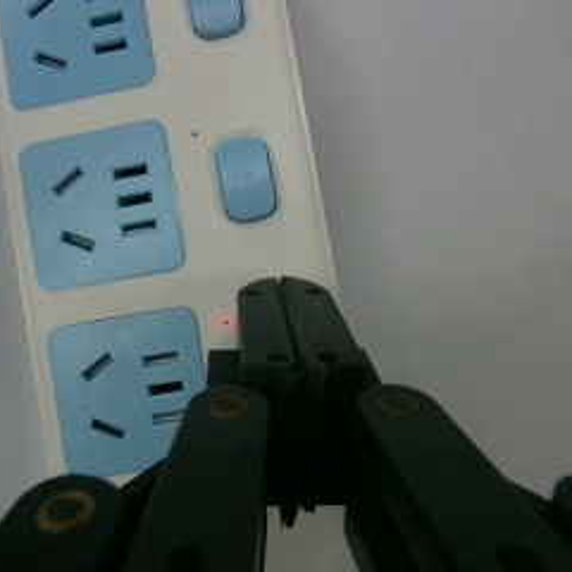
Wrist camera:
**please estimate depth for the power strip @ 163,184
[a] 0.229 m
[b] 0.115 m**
[b]

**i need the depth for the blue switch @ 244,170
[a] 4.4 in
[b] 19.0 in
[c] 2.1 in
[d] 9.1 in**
[a]

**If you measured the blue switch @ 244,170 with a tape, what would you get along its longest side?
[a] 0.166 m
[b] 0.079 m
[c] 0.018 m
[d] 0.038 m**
[c]

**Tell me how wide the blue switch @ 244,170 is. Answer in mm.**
11 mm

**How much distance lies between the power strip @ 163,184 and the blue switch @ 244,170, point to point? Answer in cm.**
1.8 cm

